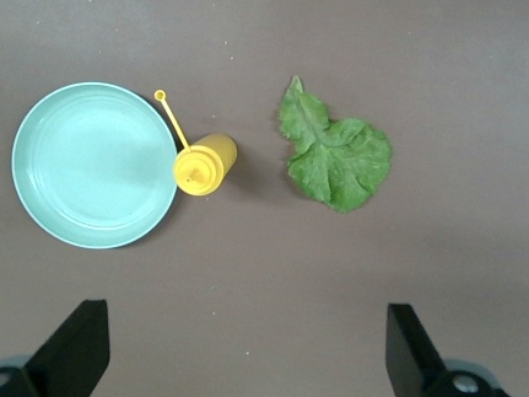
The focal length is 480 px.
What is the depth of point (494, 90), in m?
0.577
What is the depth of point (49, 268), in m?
0.596
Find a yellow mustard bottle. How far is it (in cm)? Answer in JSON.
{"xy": [204, 165], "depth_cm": 42.9}
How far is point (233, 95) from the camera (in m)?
0.577
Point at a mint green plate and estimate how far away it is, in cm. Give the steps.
Location: (93, 162)
Edge pixels: (94, 82), (94, 248)
Size in pixels = 248 - 82 = 166 px
Actual size ≈ 19.8 cm
Distance = focal length × actual size / size in pixels = 480 × 19.8 / 166 = 57.3 cm
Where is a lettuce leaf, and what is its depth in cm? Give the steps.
Location: (338, 155)
Edge pixels: (280, 122), (378, 185)
Size in pixels = √((378 - 280)² + (185 - 122)²) = 117 px
Actual size ≈ 14.2 cm
Distance = focal length × actual size / size in pixels = 480 × 14.2 / 117 = 58.3 cm
